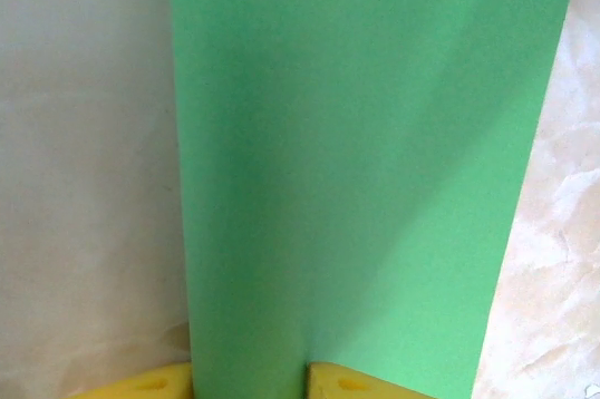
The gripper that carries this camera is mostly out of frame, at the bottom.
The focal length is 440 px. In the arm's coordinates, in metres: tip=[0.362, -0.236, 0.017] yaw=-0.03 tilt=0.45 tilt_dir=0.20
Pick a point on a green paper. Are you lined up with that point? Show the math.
Green paper: pixel (360, 90)
Where the gripper would land: (251, 383)
Error right in the image ≈ 0.021 m
Error up in the image ≈ 0.060 m
Image right, in the arm's axes = (cos(yaw), sin(yaw)) = (cos(-0.03), sin(-0.03)) = (1.000, -0.030)
Image up, in the arm's axes = (-sin(yaw), cos(yaw)) = (0.030, 1.000)
Move = error right × image right + error up × image up = 0.021 × (1.000, -0.030) + 0.060 × (0.030, 1.000) = (0.023, 0.059) m
New position = tip + move = (0.362, -0.236) + (0.023, 0.059) = (0.385, -0.177) m
Distance to move = √(0.023² + 0.059²) = 0.063 m
Lined up (within 0.02 m)? 0.063 ≥ 0.02, so no
